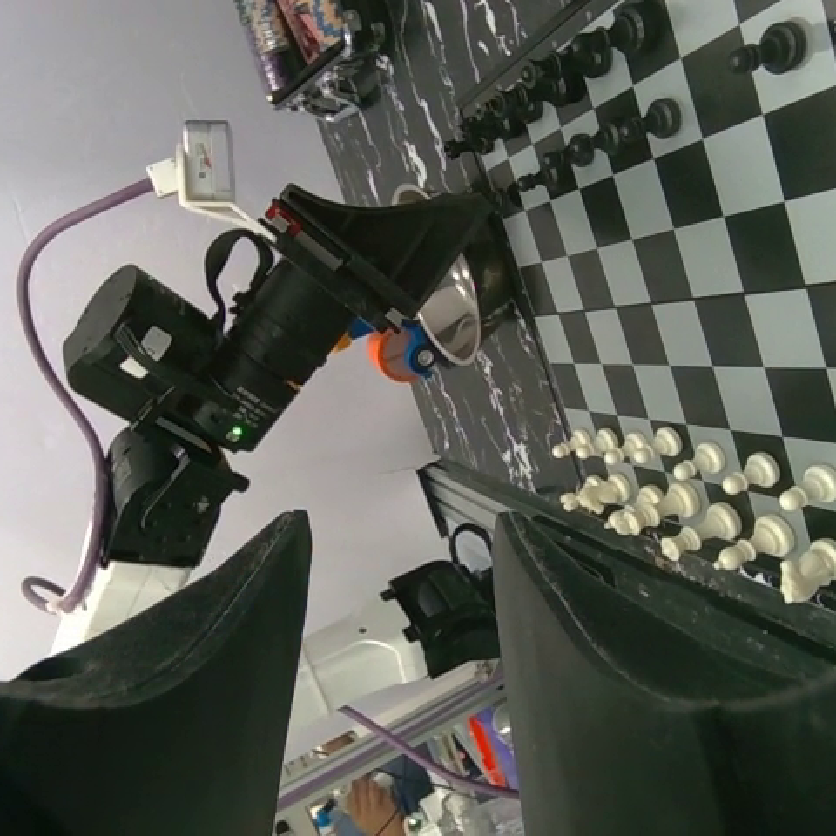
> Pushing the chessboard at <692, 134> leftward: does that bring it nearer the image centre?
yes
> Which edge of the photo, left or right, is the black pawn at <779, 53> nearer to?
right
